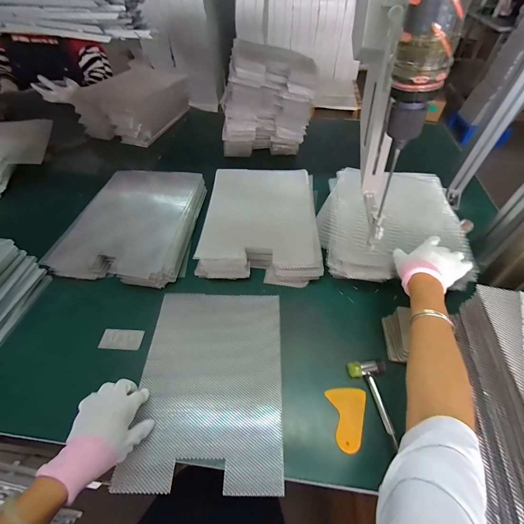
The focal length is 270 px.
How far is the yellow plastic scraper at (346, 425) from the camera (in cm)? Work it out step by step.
Edge pixels: (347, 387), (347, 454)
True span: about 10.9 cm
Apparent span = 454 - 387 = 67 px
Distance from the camera = focal length * true span / apparent span = 270 * 10.9 / 67 = 43.9 cm
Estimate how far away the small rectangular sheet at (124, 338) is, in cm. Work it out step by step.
Edge pixels: (101, 338), (142, 340)
True span: about 8.0 cm
Apparent span = sqrt((142 - 101)^2 + (340 - 338)^2) = 41 px
Distance from the camera = focal length * true span / apparent span = 270 * 8.0 / 41 = 52.7 cm
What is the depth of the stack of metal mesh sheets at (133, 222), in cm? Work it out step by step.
Edge pixels: (41, 258), (184, 258)
True span: about 35.7 cm
Apparent span = 184 - 41 = 143 px
Distance from the camera = focal length * true span / apparent span = 270 * 35.7 / 143 = 67.4 cm
